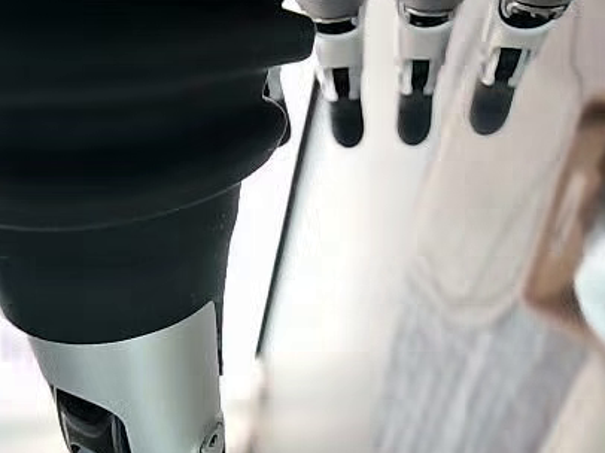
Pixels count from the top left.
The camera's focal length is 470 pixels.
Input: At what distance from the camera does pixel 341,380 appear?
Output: 1.529 meters
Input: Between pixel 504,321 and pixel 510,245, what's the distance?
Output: 0.152 meters
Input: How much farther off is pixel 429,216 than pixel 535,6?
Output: 1.024 meters
